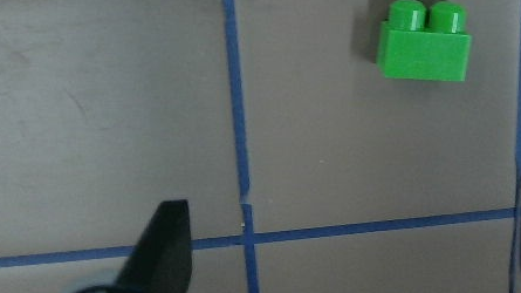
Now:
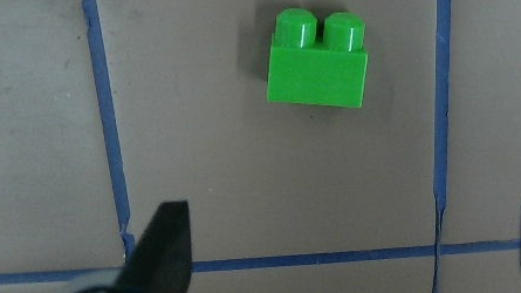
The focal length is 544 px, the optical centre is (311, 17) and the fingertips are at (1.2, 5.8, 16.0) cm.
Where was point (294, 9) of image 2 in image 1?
out of view
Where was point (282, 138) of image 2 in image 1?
[386, 113]
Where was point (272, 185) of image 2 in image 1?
[375, 155]
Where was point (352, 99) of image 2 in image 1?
[457, 73]
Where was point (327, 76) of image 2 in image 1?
[436, 54]
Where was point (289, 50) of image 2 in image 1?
[404, 33]
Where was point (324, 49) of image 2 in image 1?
[433, 32]
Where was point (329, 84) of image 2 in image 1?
[438, 61]
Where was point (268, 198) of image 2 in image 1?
[372, 167]
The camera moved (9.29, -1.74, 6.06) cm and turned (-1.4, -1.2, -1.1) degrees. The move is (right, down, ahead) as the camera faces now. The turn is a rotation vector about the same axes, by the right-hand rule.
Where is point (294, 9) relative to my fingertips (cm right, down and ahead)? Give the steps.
In image 1: out of view, so can't triangulate
Estimated depth ≈ 35.8 cm
Right of the camera = (x - centre x) × depth / focal length = (294 - 311) × 35.8 / 544 = -1.1 cm
Down from the camera = (y - centre y) × depth / focal length = (9 - 17) × 35.8 / 544 = -0.5 cm
Offset = (right, down, depth) - fingertips = (-1.1, -0.5, 35.8) - (1.2, 5.8, 16.0) = (-2.3, -6.3, 19.8) cm
Between the fingers? no
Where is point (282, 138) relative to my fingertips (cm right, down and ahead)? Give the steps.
In image 1: (386, 113)
Lens distortion: small
Corrected for the turn = (386, 113) rotated by (1.4, 1.2, 1.1) degrees = (396, 101)
Shift in x = 396 - 282 = 114 px
Pixels from centre = 396 - 311 = 85 px
Depth = (focal length × move right - pixels from centre × move ahead) / shift = (544 × 9.29 - 85 × 6.06) / 114 = (5053.76 - 515.1) / 114 = 4538.66 / 114 = 39.8 cm
Right of the camera = (x - centre x) × depth / focal length = (282 - 311) × 39.8 / 544 = -2.1 cm
Down from the camera = (y - centre y) × depth / focal length = (138 - 17) × 39.8 / 544 = 8.9 cm
Offset = (right, down, depth) - fingertips = (-2.1, 8.9, 39.8) - (1.2, 5.8, 16.0) = (-3.3, 3.1, 23.8) cm
Between the fingers? no
